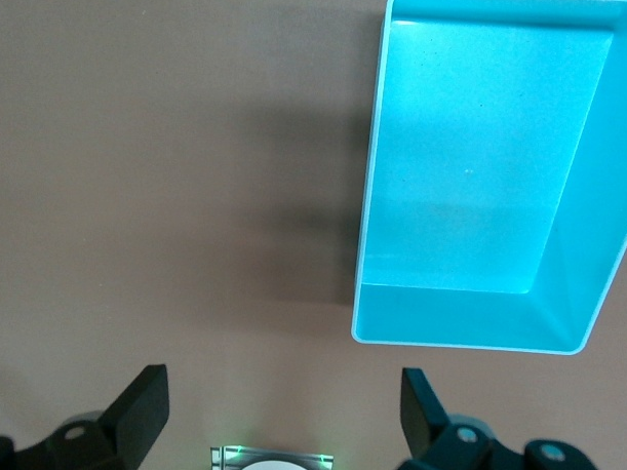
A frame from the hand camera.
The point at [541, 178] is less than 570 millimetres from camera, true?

Yes.

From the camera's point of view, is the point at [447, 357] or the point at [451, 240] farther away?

The point at [447, 357].

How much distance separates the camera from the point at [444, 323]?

440 millimetres.

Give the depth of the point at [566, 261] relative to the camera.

436 millimetres.

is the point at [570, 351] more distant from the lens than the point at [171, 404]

No.

